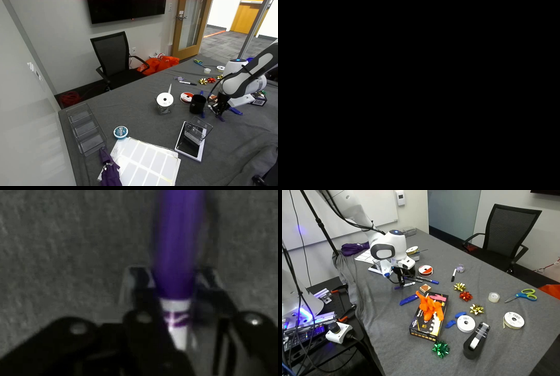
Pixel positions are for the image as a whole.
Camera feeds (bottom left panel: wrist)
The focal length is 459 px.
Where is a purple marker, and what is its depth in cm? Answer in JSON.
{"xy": [181, 216], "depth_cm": 15.4}
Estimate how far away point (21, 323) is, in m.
0.176
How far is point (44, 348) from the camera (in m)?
0.110
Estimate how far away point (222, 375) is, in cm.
13.9
